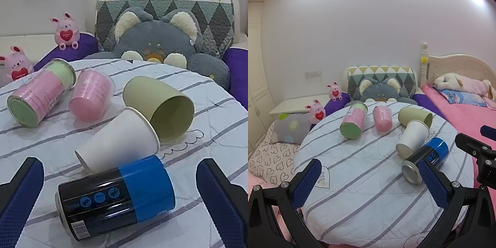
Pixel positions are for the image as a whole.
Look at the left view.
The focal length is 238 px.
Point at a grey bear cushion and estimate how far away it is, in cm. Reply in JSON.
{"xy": [157, 44], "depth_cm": 93.5}
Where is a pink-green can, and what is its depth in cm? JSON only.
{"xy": [41, 92], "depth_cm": 37.0}
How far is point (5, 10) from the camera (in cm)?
148.2
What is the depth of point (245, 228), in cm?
6.4
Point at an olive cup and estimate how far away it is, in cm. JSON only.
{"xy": [157, 106], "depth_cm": 29.3}
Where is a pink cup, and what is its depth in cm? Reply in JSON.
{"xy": [88, 94], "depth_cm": 36.0}
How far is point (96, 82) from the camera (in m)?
0.377
